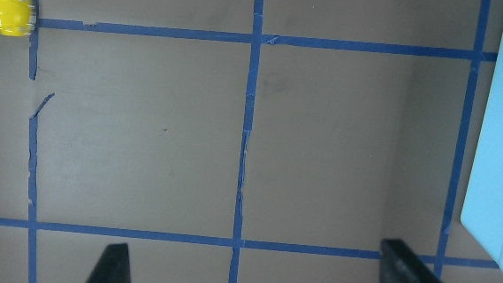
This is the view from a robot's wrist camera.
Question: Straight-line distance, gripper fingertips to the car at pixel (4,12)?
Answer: Approximately 389 millimeters.

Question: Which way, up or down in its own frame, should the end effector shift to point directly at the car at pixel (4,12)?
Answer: Up.

